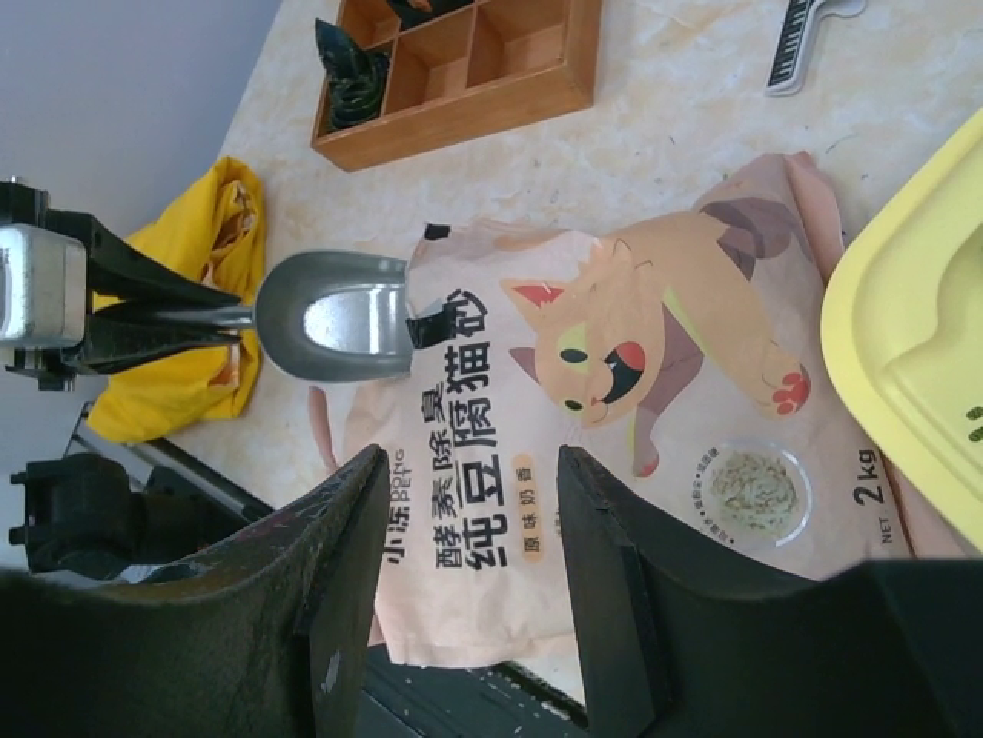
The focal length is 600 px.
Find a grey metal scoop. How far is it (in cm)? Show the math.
Position in the image: (326, 315)
Opposite edges: (284, 260), (284, 371)
Apparent span = 371 - 260 = 111 px
Real span: about 6.6 cm
Distance from the camera = focal length * real span / apparent span = 600 * 6.6 / 111 = 35.7 cm
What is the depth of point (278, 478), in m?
0.532
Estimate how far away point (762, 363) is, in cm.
28.4
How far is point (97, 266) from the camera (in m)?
0.285
